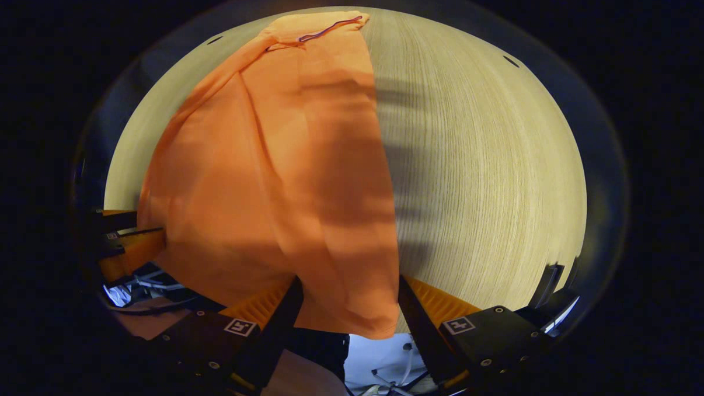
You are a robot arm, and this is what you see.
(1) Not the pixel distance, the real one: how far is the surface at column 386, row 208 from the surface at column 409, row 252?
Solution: Approx. 42 mm.
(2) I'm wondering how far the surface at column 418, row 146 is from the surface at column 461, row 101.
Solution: Approx. 94 mm.
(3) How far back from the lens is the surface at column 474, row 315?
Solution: Approx. 62 mm.
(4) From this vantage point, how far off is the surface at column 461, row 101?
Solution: Approx. 148 mm.
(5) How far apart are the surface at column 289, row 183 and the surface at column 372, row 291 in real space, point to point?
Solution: Approx. 108 mm.
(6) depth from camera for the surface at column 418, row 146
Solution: Approx. 140 mm.
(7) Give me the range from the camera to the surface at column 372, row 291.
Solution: Approx. 120 mm.
